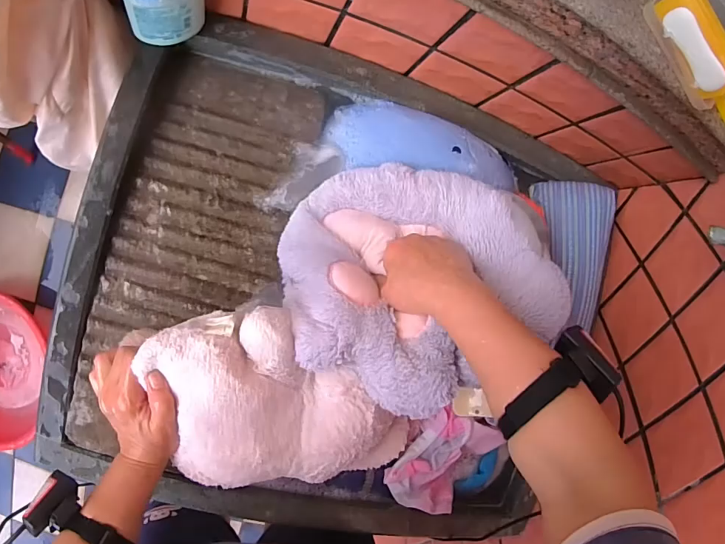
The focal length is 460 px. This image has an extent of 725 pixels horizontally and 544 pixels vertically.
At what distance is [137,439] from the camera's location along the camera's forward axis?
14.30 inches

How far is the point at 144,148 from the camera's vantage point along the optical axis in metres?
0.453

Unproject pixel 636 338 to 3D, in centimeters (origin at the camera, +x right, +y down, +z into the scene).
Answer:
(38.9, 8.8, 54.8)

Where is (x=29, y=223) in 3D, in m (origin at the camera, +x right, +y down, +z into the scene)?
(-0.932, -0.148, 1.027)

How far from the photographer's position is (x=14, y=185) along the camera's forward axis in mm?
969

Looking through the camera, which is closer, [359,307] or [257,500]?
[359,307]

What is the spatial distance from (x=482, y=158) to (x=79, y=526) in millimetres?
580

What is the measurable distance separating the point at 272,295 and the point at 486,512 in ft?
1.491

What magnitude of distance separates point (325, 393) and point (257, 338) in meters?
0.092

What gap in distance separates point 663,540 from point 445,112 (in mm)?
503

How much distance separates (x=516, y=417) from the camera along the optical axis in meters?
0.320

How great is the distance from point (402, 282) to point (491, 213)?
0.400ft

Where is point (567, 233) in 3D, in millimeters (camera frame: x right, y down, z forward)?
(277, -51, 563)

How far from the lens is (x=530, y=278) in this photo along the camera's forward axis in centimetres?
44.1

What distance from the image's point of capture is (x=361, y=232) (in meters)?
0.468

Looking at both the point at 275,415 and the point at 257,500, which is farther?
the point at 257,500

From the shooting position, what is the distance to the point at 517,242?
1.457ft

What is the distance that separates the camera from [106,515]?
12.38 inches

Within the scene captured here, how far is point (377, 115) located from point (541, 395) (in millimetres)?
353

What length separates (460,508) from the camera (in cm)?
58.1
